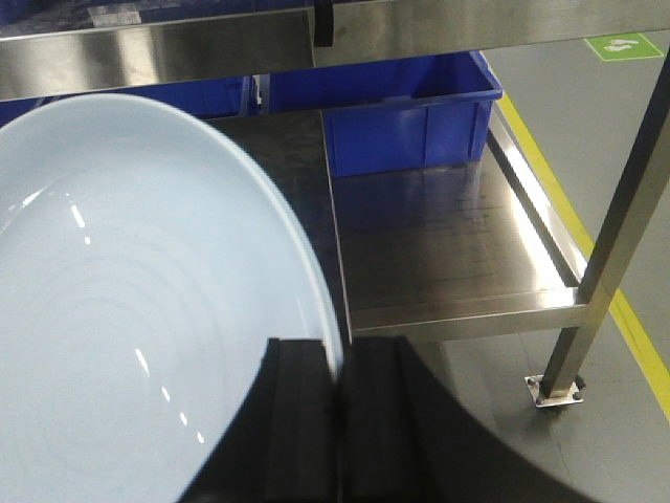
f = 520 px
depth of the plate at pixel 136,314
The camera is 168 millimetres from the plate at pixel 136,314.
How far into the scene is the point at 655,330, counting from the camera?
1238 millimetres from the camera.
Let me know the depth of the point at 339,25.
I'd estimate 472 millimetres.
